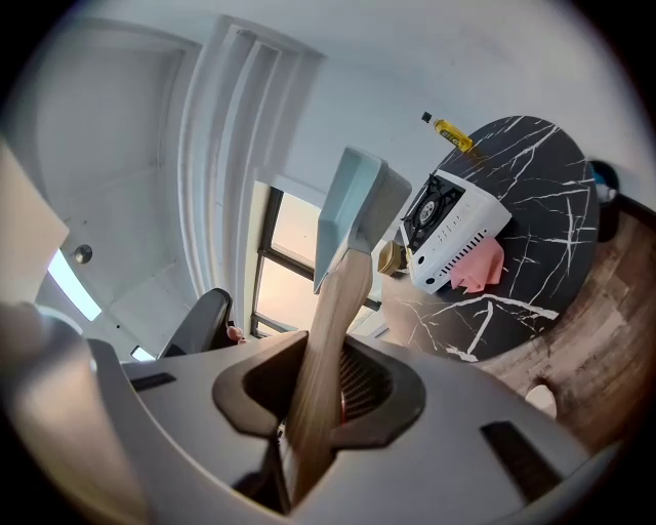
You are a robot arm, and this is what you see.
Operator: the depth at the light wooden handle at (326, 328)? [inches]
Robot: 3.6 inches
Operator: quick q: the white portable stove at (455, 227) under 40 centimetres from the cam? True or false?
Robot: true
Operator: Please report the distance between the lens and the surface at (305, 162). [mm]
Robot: 1028 millimetres
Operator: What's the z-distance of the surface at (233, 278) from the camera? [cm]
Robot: 195.9 centimetres
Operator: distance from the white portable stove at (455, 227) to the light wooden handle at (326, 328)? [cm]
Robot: 34.1 centimetres
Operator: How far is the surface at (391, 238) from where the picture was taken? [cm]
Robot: 115.4 centimetres
